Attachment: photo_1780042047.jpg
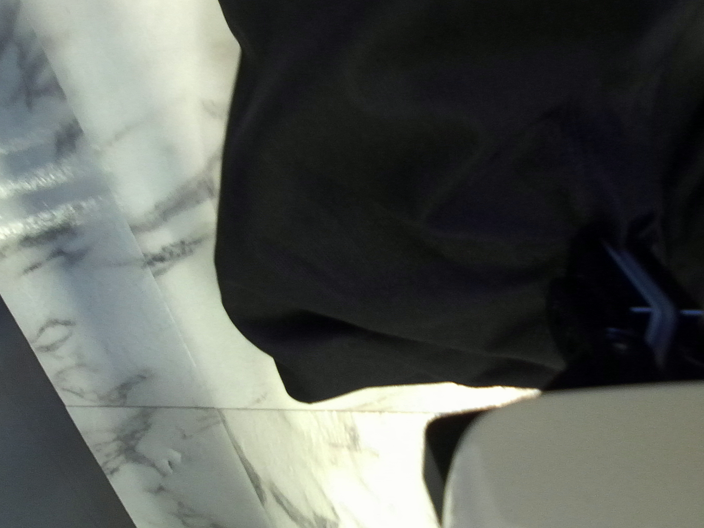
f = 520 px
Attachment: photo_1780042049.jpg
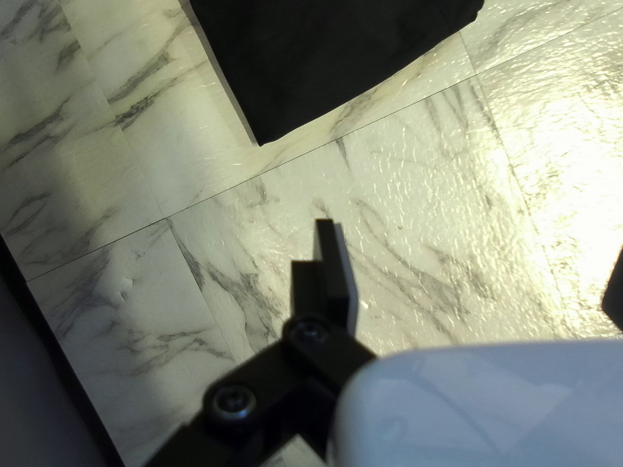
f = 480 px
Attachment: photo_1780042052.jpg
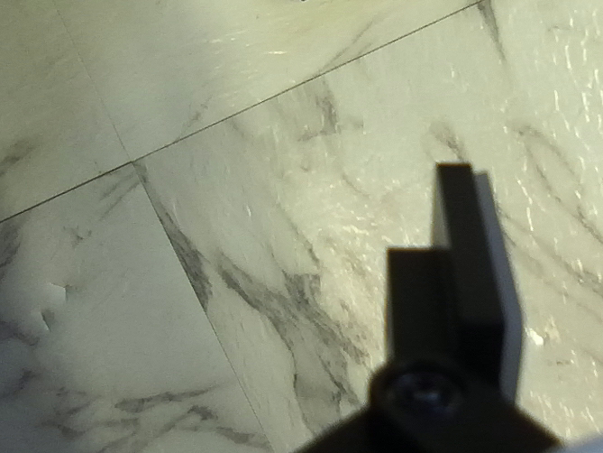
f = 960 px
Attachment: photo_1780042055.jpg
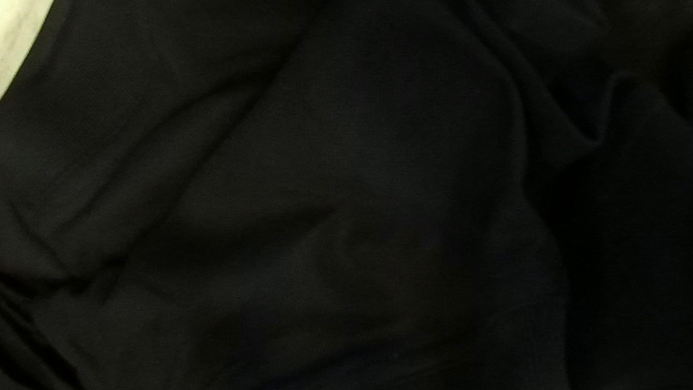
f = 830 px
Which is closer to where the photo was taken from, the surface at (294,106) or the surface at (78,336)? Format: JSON {"result": "surface at (294,106)"}
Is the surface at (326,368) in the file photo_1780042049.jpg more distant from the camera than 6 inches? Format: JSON {"result": false}
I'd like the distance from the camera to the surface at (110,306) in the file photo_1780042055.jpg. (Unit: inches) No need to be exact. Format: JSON {"result_in": 10}
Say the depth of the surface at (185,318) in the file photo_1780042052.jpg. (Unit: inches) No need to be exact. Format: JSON {"result_in": 19}
